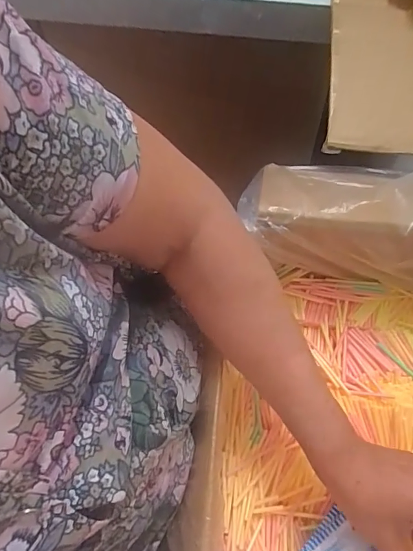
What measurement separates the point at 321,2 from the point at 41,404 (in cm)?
56.0

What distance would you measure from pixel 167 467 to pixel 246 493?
109mm

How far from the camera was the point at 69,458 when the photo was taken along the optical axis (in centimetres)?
21.8

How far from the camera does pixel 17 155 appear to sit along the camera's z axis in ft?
0.589

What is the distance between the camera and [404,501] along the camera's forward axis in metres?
0.267

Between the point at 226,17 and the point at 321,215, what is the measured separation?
343 millimetres

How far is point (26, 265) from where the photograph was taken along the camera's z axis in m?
0.193

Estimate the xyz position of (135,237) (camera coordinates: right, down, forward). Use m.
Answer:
(-0.043, -0.024, 0.269)

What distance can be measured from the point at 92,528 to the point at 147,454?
5.1 cm

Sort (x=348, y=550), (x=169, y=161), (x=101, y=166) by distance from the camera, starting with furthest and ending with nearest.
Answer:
(x=348, y=550)
(x=169, y=161)
(x=101, y=166)

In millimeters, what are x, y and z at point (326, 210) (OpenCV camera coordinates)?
(114, -59, 353)

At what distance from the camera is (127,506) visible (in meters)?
0.260

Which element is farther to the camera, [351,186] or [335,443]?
[351,186]

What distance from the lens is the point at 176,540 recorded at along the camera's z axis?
293 millimetres

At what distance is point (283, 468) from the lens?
0.371m

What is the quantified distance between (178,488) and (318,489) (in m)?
0.150

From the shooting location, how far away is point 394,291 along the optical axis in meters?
0.436

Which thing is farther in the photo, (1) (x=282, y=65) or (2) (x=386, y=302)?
(1) (x=282, y=65)

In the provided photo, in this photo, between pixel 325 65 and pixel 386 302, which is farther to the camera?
pixel 325 65

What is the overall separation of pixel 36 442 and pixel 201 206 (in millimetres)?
159

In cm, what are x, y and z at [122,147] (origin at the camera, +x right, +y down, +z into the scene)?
(-4.1, -6.5, 21.3)

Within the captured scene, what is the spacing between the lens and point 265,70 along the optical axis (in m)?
0.642

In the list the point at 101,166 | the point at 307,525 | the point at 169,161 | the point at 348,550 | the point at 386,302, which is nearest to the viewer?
the point at 101,166
